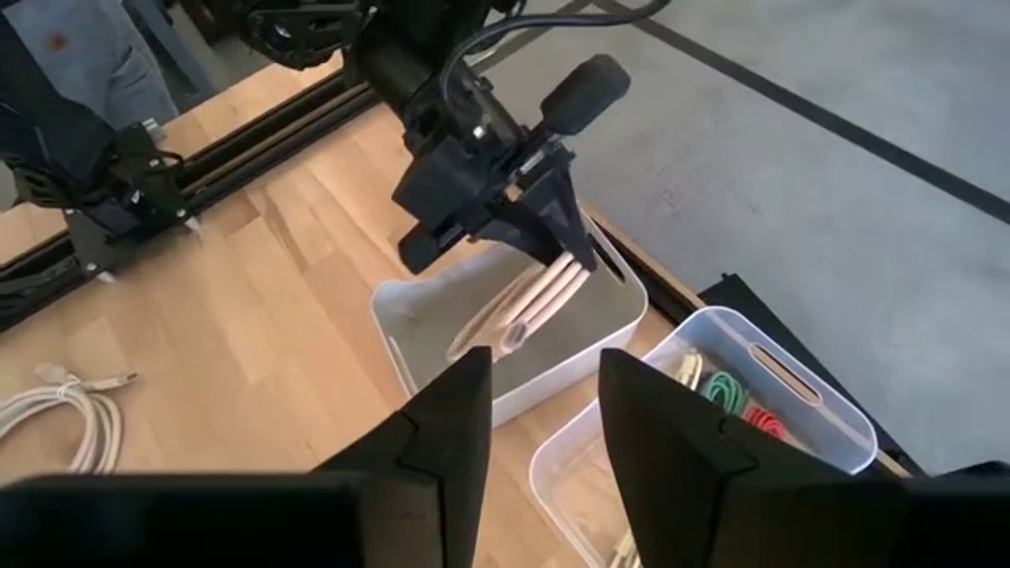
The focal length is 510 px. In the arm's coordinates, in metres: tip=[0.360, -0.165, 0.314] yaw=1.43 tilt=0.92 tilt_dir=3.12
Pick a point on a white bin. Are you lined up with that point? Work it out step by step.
White bin: at (422, 310)
Going straight down, the gripper lands at: (582, 531)
Offset right in the picture: about -0.136 m
Offset up in the picture: about 0.192 m
Picture right, in the arm's axes = (cos(yaw), sin(yaw)) = (cos(1.43), sin(1.43)) = (0.140, 0.990)
Picture up, in the arm's axes = (-sin(yaw), cos(yaw)) = (-0.990, 0.140)
Move = offset right * picture right + offset up * picture up = -0.136 * (0.140, 0.990) + 0.192 * (-0.990, 0.140) = (-0.209, -0.108) m
Target = tip + move = (0.360, -0.165) + (-0.209, -0.108) = (0.151, -0.273) m
Distance to move = sqrt((-0.209)^2 + (-0.108)^2) = 0.235 m
Lined up (within 0.02 m)? 0.235 >= 0.02, so no
